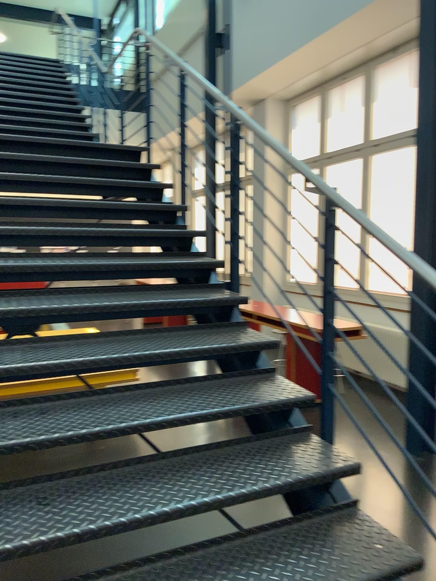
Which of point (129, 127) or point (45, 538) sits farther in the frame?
point (129, 127)

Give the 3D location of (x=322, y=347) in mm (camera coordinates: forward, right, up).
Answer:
(2023, 440, -264)

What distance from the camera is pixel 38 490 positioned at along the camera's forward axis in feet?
5.09

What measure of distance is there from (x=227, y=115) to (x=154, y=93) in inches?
56.7

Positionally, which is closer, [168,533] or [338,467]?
[338,467]

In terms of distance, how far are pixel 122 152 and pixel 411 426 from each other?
10.6ft

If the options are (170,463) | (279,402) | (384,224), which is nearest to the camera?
(170,463)

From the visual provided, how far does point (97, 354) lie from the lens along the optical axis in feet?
6.62

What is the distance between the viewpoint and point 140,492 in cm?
152

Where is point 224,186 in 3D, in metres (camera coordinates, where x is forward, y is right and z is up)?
(2.97, 0.05, 0.60)

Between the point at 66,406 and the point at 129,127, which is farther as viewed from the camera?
the point at 129,127

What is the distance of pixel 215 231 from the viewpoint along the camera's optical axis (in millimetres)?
2992

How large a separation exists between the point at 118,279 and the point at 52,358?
24.9 inches

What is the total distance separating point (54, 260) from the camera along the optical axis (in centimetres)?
251

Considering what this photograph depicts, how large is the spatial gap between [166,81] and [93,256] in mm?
2088

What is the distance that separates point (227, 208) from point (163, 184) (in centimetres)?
108

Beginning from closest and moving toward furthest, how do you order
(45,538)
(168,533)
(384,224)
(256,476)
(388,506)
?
1. (45,538)
2. (256,476)
3. (168,533)
4. (388,506)
5. (384,224)

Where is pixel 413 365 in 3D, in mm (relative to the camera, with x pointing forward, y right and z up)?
(3947, 1600, -663)

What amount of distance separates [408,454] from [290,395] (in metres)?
2.07

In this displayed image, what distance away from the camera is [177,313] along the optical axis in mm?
2355

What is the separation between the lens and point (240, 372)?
2.24 metres

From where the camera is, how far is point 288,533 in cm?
160

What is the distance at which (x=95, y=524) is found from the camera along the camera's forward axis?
1369 millimetres
